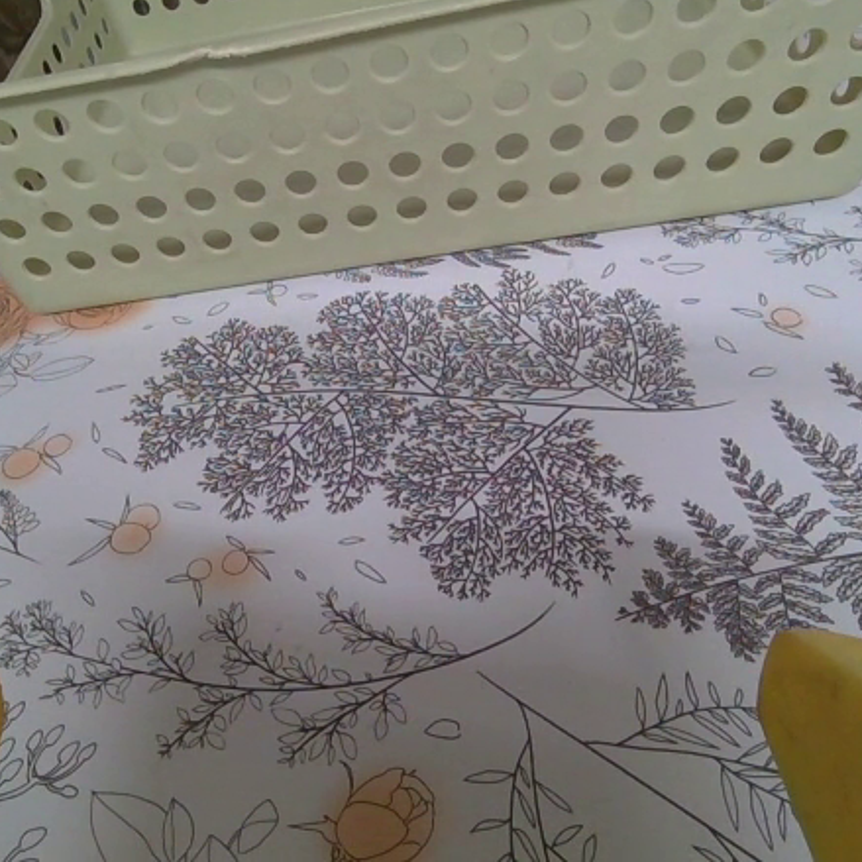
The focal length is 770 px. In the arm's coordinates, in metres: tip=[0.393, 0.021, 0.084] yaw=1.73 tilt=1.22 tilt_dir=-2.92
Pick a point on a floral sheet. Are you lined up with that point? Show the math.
Floral sheet: at (401, 562)
Where the gripper would land if lowered straight down: (431, 822)
Error right in the image ≈ -0.003 m
Error up in the image ≈ 0.054 m
Image right, in the arm's axes = (cos(yaw), sin(yaw)) = (cos(1.73), sin(1.73)) = (-0.159, 0.987)
Image up, in the arm's axes = (-sin(yaw), cos(yaw)) = (-0.987, -0.159)
Move = error right * image right + error up * image up = -0.003 * (-0.159, 0.987) + 0.054 * (-0.987, -0.159) = (-0.053, -0.012) m
New position = tip + move = (0.393, 0.021) + (-0.053, -0.012) = (0.340, 0.009) m
Distance to move = sqrt((-0.053)^2 + (-0.012)^2) = 0.054 m
Lined up (within 0.02 m)? 0.054 >= 0.02, so no
